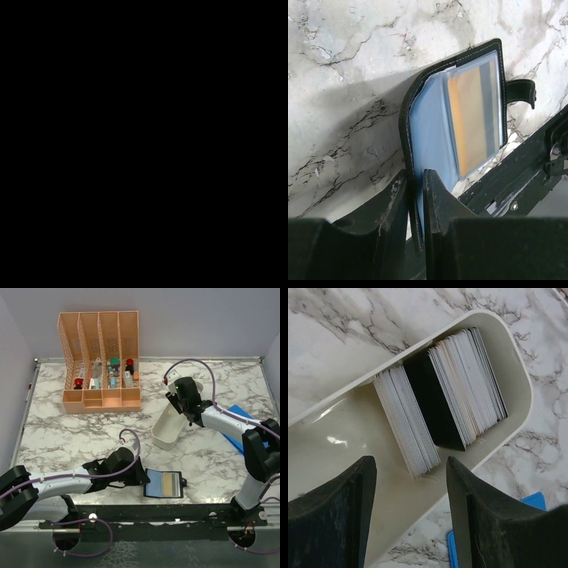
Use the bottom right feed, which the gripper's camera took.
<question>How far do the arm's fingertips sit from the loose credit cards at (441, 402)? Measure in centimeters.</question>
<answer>Distance from the claw tips to the loose credit cards at (441, 402) is estimated at 7.3cm.</answer>
